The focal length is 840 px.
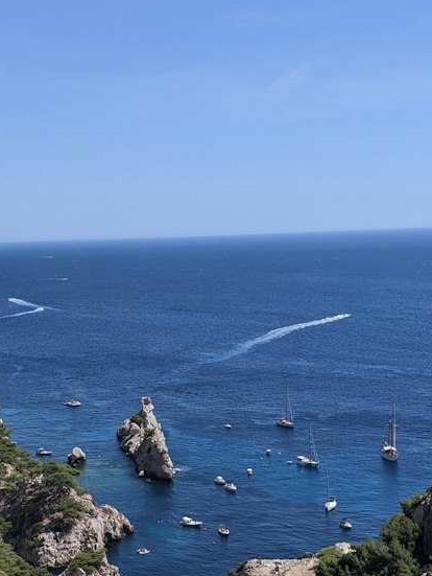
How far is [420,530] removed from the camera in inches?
1768

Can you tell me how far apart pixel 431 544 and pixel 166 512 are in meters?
27.2

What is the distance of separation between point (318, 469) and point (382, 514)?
36.3 ft

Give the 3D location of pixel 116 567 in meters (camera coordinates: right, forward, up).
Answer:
(-6.51, 53.46, -18.28)

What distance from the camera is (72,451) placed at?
7537 cm

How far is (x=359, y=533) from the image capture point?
60.6 m

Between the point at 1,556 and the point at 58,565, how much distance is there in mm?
12657

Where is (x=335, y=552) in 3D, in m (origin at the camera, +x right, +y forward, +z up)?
(6.48, 44.98, -14.47)

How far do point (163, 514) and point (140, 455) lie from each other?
31.0 feet

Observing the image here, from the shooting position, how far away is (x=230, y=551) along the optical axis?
58.2 metres

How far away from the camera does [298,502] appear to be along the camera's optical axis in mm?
66693

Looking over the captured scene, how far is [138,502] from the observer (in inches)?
2648

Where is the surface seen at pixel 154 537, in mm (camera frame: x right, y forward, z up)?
(-4542, 60977, -18625)

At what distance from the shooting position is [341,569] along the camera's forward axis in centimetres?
4003

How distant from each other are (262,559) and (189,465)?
68.7 ft

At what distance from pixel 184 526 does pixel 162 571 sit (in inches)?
281

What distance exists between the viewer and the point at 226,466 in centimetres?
7561

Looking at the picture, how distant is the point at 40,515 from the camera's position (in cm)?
5744
